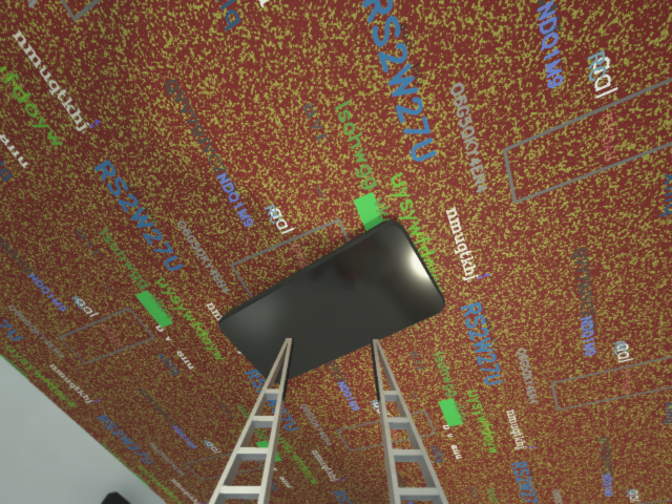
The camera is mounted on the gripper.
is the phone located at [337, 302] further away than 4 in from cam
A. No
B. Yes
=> B. Yes
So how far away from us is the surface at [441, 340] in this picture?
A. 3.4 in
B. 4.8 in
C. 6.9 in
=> C. 6.9 in
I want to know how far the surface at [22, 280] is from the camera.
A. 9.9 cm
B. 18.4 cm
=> B. 18.4 cm
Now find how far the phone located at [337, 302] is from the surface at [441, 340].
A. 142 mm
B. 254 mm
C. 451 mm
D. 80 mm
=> D. 80 mm
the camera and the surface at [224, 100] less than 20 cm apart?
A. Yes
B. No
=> A. Yes
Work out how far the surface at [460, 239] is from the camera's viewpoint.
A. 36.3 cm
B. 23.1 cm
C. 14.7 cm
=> C. 14.7 cm
